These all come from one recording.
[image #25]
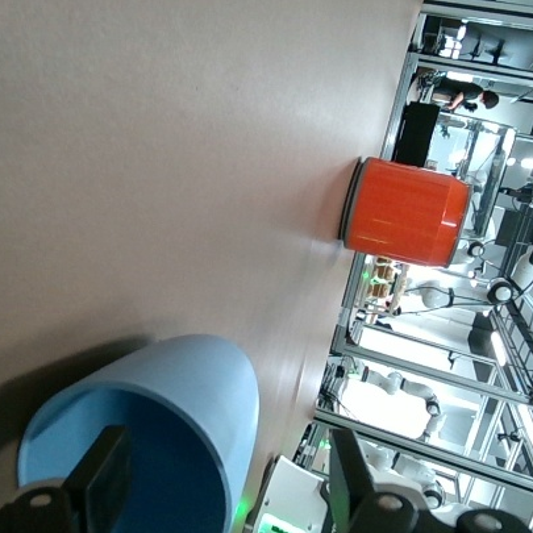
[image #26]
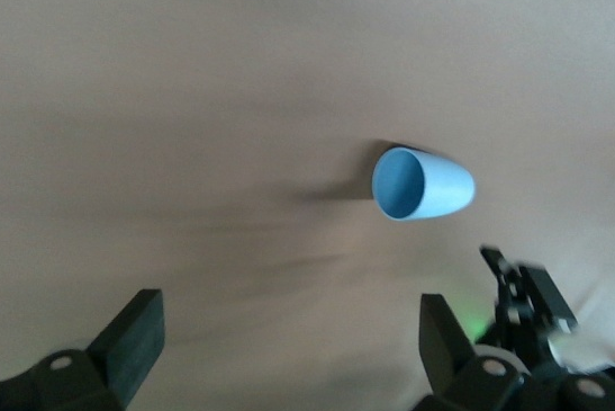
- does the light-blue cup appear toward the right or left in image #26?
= right
